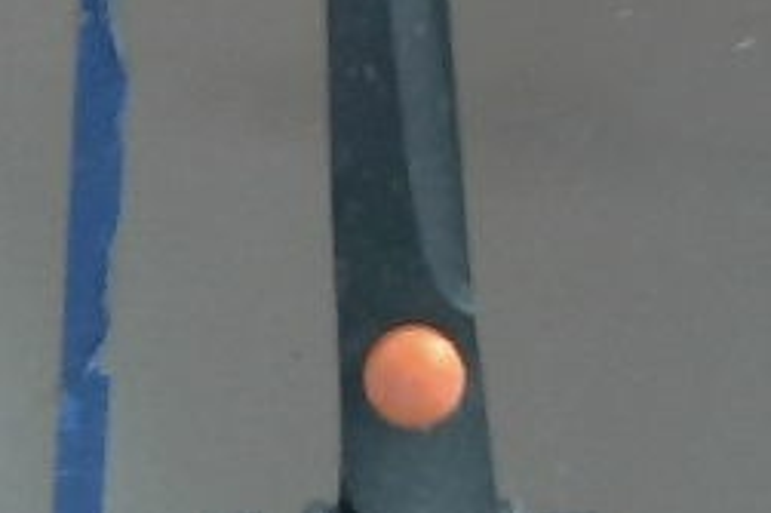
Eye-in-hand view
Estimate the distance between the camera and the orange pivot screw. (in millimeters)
143 mm
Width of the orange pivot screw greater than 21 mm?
No
